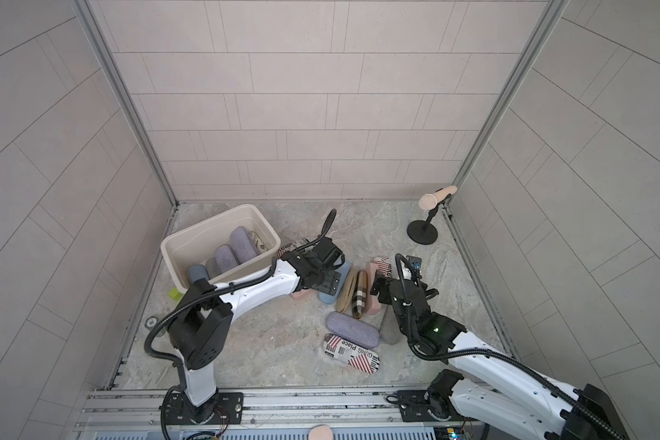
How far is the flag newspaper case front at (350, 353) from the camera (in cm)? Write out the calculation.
Endpoints: (323, 339), (378, 367)
True size ≈ 16.3 cm
Size in the image = √((378 − 323)² + (367 − 339)²) = 62 px
Focal length ≈ 290 px
Distance = focal length × true size ÷ size in the image = 290 × 16.3 ÷ 62 = 76.2 cm
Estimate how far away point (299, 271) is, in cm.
60.5
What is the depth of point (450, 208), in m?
1.260
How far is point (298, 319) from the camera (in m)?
0.899
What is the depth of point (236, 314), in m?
0.489
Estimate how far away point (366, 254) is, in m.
1.062
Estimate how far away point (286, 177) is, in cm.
117.2
